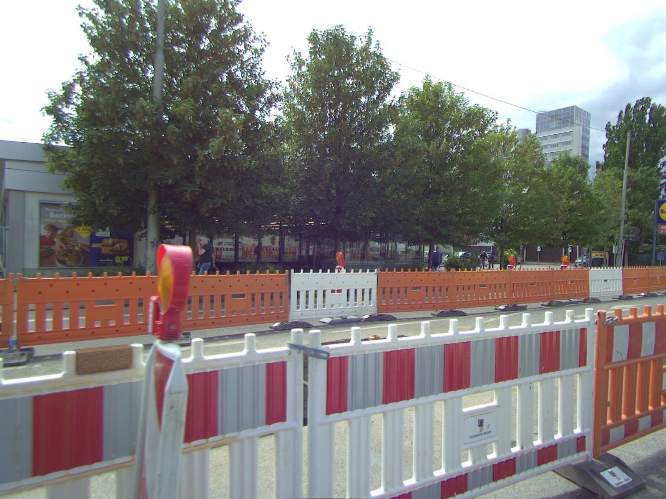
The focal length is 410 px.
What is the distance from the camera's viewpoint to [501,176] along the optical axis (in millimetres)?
24082

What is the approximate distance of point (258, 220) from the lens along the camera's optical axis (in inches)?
552

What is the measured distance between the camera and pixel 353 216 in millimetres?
16107

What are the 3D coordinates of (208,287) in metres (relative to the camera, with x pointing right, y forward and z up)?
(-2.19, 7.19, -0.65)

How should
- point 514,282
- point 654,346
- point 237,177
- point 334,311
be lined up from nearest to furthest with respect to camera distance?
1. point 654,346
2. point 334,311
3. point 514,282
4. point 237,177

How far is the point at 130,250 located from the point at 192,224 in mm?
5240

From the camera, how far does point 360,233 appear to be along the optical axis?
17931 mm

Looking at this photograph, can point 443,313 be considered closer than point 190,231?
Yes

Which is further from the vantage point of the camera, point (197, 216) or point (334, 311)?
point (197, 216)

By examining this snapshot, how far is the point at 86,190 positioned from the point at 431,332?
12071 millimetres

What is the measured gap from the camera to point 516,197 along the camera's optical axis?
2617cm

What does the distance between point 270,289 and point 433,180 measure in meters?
13.1

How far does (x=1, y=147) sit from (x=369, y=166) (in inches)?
526

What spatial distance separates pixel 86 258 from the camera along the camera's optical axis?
1683cm

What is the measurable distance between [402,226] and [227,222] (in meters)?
8.56

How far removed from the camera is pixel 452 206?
2187cm

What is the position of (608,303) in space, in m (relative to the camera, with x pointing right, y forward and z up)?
(8.45, 12.57, -1.59)

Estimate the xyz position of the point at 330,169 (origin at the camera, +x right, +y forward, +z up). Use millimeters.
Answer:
(-93, 15294, 2890)

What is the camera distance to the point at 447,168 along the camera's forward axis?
61.5 ft

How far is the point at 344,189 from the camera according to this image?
57.7 feet

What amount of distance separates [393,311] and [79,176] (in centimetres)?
1072

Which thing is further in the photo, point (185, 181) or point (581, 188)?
point (581, 188)

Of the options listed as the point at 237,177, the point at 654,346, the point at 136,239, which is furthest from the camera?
the point at 136,239
